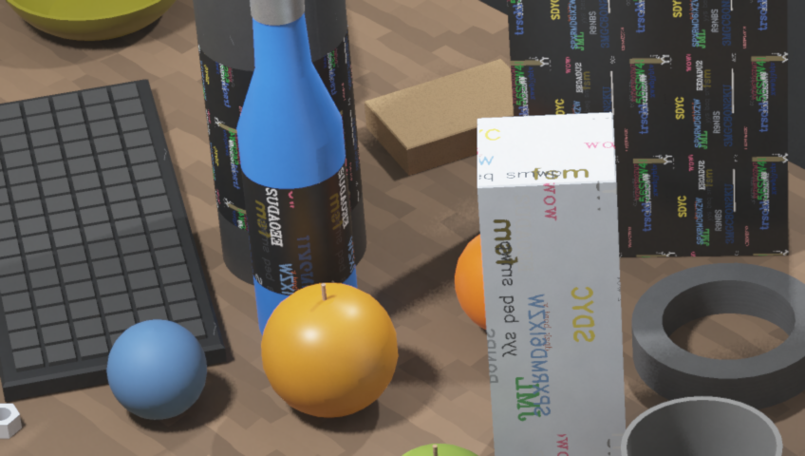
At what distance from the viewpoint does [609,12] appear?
2.003m

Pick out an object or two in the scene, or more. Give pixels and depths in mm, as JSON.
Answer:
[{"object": "ball", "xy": [157, 370], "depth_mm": 1966}]

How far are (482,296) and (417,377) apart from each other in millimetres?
60

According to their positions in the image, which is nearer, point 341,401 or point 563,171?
point 563,171

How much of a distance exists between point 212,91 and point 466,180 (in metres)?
0.212

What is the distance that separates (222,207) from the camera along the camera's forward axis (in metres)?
2.090

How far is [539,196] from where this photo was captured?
1802 mm

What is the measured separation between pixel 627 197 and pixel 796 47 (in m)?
0.458

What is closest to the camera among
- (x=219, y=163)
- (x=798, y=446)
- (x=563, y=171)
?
(x=563, y=171)

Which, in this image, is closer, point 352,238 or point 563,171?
point 563,171

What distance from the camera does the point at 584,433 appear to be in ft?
6.203

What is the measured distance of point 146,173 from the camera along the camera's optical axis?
2.179 metres

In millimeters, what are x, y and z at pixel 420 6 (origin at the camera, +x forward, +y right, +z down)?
(2353, 12, -148)

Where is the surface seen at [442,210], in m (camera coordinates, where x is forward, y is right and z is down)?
(2.155, 0.025, -0.011)

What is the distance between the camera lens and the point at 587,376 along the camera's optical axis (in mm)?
1869

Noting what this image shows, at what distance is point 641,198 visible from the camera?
2075mm

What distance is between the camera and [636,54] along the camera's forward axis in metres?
2.018

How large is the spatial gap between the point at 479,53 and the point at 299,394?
1.349 feet
